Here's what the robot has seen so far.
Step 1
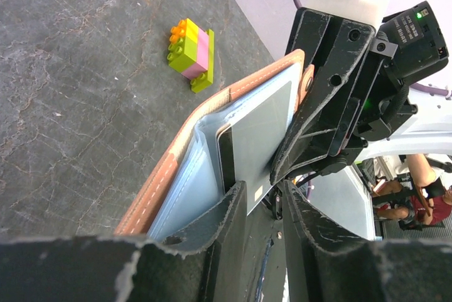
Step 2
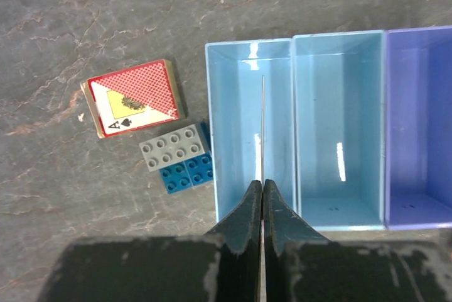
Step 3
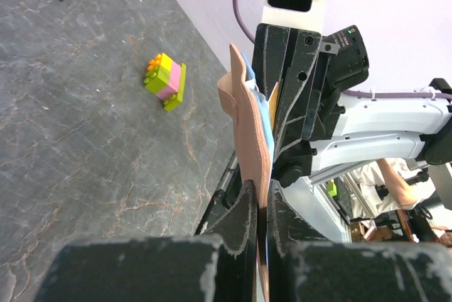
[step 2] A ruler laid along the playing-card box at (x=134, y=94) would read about 9.7 centimeters.
